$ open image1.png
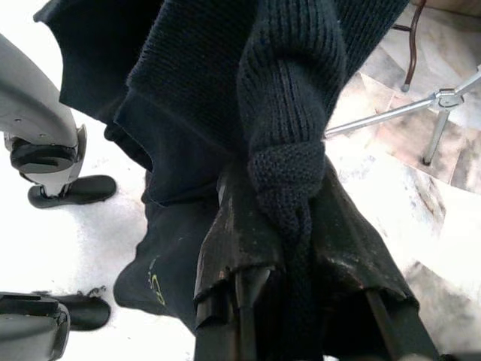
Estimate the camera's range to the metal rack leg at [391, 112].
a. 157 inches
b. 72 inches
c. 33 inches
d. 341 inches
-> c
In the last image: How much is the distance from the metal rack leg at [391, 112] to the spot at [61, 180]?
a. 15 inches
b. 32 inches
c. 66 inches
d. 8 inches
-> b
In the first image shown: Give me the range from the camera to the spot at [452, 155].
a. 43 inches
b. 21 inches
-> a
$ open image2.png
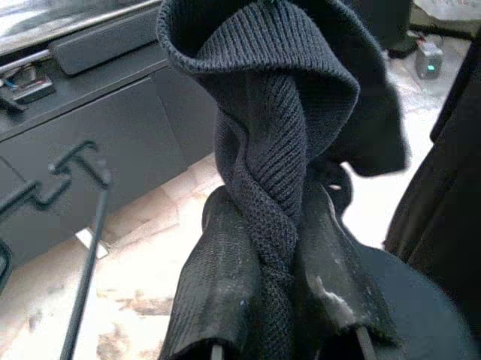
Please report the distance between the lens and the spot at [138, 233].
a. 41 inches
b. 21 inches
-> a
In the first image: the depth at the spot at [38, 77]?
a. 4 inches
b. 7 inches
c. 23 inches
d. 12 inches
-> d
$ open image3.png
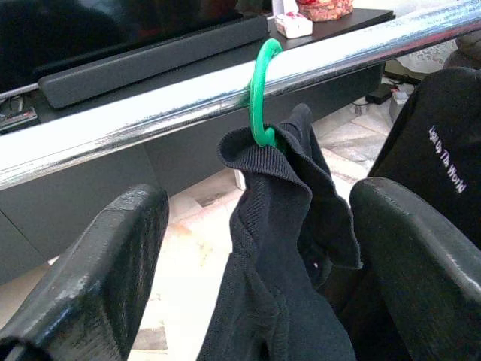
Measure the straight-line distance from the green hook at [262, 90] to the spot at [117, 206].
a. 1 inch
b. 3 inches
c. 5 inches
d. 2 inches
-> b
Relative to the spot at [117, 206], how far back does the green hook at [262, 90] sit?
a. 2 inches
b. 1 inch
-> a
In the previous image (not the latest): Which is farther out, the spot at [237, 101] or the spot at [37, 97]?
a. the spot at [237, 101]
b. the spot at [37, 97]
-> b
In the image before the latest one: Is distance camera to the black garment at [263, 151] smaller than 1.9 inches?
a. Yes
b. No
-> b
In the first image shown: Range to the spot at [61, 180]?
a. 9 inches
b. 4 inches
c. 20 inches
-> c
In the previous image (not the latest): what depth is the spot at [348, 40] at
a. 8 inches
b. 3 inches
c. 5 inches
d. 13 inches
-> b
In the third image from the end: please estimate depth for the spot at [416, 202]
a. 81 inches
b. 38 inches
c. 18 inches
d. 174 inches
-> b
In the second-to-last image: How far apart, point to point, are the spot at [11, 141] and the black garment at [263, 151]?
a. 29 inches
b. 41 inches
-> a
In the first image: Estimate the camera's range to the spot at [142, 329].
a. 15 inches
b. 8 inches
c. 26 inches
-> c
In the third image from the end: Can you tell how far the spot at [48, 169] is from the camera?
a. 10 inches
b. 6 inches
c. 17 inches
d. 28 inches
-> c
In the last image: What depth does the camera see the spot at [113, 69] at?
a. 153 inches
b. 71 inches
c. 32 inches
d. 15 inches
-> c
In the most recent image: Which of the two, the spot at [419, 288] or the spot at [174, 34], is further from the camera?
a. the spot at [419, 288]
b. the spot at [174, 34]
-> b
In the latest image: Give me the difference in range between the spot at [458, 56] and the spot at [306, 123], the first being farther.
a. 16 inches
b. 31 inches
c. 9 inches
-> b
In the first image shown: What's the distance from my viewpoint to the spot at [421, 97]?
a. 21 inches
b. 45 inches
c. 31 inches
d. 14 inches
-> b
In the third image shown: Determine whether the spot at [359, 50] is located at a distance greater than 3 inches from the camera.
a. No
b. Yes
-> b
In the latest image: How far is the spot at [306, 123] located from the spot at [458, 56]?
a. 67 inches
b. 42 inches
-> b
